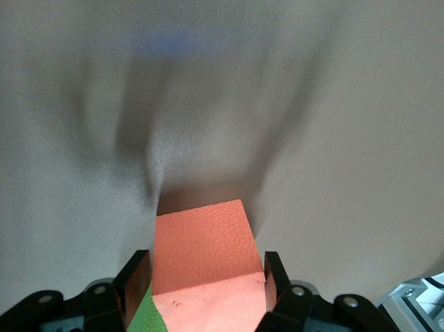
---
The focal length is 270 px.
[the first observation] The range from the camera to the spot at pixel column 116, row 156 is 152 millimeters.
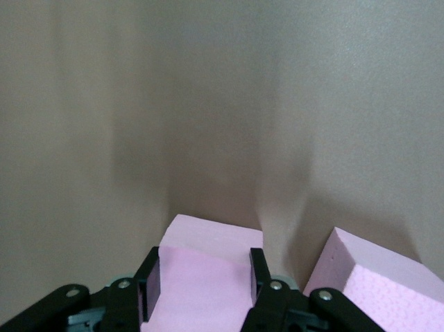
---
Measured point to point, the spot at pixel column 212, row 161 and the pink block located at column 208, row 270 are 80 millimeters apart.
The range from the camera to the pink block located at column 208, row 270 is 142 millimeters.
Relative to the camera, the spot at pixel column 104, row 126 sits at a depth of 213 millimeters.
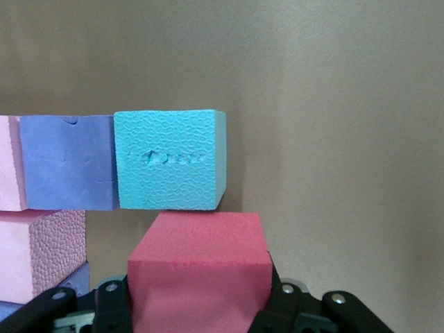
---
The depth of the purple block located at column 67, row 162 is 163 millimeters.
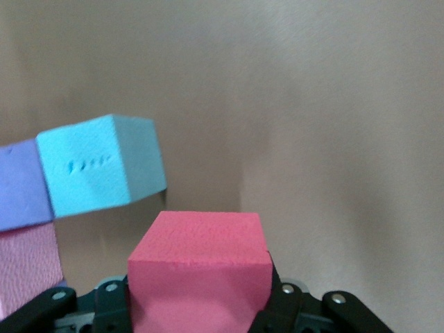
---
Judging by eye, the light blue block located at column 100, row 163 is 174 millimeters from the camera.
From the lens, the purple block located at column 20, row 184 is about 189 millimeters away.
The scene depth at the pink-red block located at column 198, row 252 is 113 millimeters.
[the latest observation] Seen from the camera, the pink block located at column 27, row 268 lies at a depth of 225 millimeters.
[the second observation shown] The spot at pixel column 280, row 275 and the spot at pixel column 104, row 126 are 176 millimeters apart.
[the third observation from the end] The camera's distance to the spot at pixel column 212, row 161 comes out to 196 millimeters.
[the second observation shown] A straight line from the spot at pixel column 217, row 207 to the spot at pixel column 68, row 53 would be 172 millimeters long.
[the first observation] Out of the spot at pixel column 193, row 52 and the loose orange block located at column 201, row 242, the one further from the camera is the loose orange block located at column 201, row 242.
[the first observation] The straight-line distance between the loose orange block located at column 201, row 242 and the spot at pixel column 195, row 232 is 9 millimeters.
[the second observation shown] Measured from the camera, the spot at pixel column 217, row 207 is 198 millimeters away.
